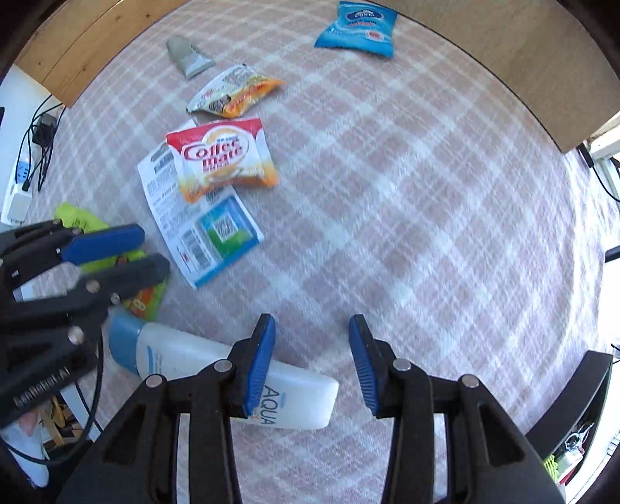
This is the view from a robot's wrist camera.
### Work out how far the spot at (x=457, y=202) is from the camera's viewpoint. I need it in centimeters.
Roughly 11.7 centimeters.

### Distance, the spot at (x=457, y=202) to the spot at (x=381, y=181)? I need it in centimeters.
Roughly 4.8 centimeters.

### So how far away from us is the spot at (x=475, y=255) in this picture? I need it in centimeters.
Roughly 11.4 centimeters.

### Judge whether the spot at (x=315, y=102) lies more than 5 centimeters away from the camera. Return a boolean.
True

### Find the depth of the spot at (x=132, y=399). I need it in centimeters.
Roughly 5.1 centimeters.

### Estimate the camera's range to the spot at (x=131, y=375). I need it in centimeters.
Roughly 12.4 centimeters.

